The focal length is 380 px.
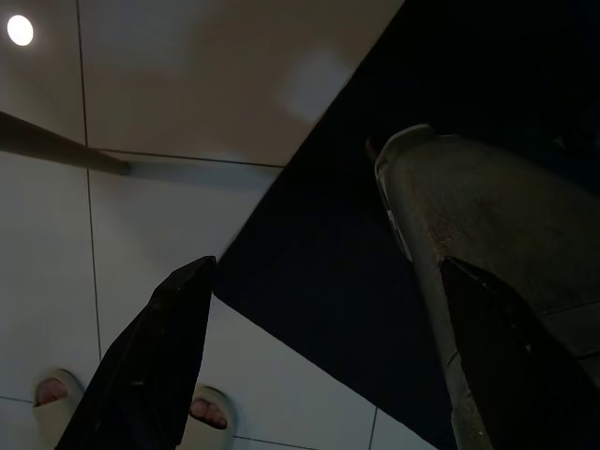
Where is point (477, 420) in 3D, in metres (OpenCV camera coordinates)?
(0.046, 0.049, 0.095)

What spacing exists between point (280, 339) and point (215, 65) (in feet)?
1.070

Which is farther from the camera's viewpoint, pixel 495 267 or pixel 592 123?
pixel 592 123

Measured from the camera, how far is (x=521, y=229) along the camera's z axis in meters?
0.111

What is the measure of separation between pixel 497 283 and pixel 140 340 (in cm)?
7.8

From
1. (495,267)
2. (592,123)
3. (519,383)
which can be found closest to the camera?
(519,383)

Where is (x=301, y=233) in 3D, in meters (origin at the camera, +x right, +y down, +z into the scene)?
(0.003, 0.007, 0.420)

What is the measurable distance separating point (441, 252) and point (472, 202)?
2.5cm

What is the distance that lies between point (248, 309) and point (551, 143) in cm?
37.1

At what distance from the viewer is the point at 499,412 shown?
0.259 ft

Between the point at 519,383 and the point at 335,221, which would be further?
the point at 335,221

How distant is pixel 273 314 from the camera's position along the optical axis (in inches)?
17.50

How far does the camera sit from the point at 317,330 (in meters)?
0.437

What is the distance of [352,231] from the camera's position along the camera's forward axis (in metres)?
0.409

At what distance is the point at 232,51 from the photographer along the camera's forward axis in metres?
0.414

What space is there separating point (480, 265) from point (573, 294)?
0.023 metres

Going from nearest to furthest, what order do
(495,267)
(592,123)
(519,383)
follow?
(519,383) → (495,267) → (592,123)

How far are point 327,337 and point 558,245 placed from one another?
1.168ft

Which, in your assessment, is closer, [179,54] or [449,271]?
[449,271]

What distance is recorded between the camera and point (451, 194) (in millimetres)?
134

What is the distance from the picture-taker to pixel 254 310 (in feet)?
1.480

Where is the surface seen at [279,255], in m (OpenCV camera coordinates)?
(-0.021, 0.032, 0.428)

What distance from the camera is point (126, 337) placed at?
0.245 feet
